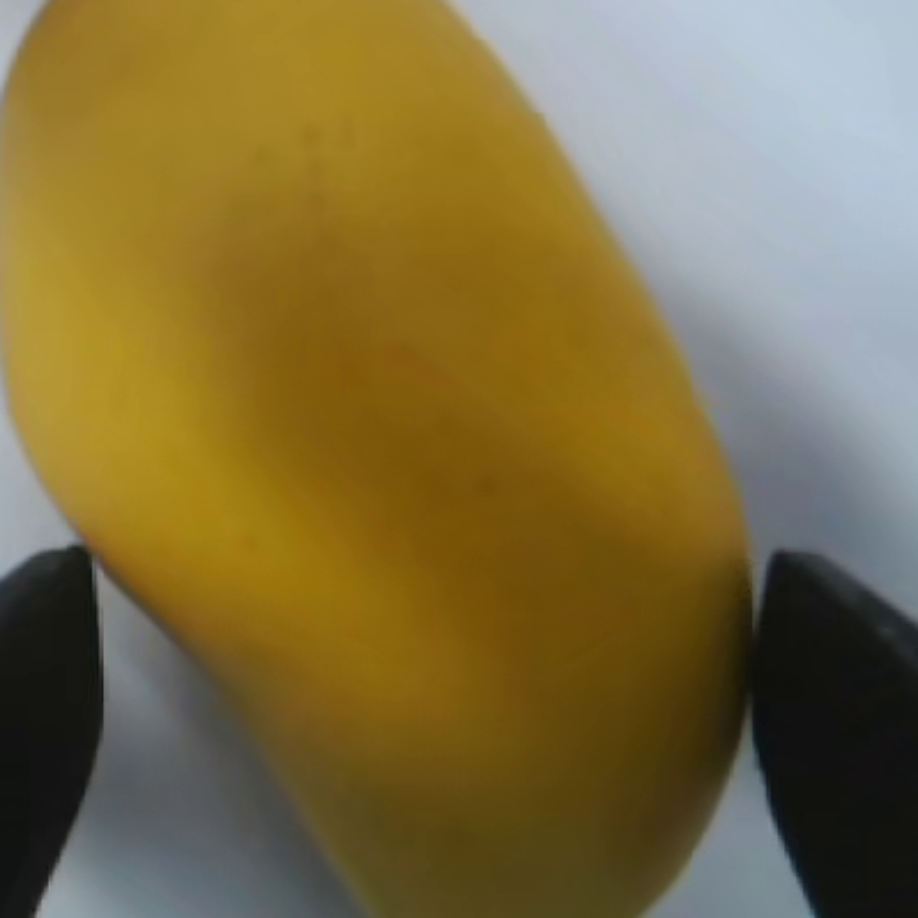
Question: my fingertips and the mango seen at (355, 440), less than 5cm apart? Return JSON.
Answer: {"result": true}

